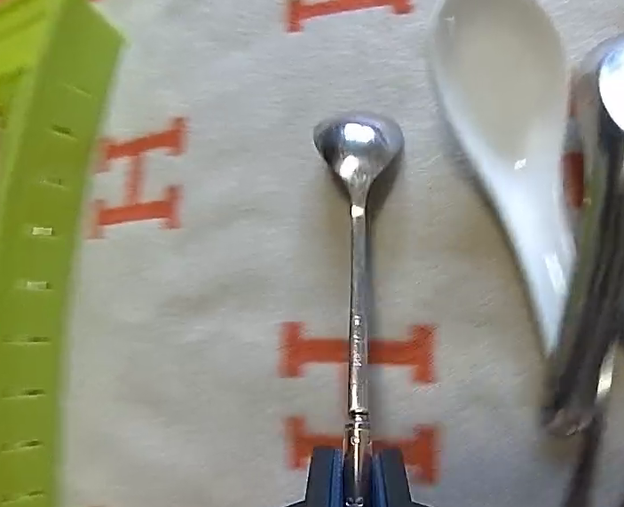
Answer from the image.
> What distance separates point (406,222) from the camera (inches)? Format: JSON
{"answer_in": 6.2}
> For this image, determine the depth of point (6,460). (in inches) Format: JSON
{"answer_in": 6.8}
> how far apart point (406,222) and point (55,113)
(in inches) Format: JSON
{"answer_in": 5.6}
> In this picture, how far from the camera is point (129,395) (inches)? Format: JSON
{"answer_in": 7.4}
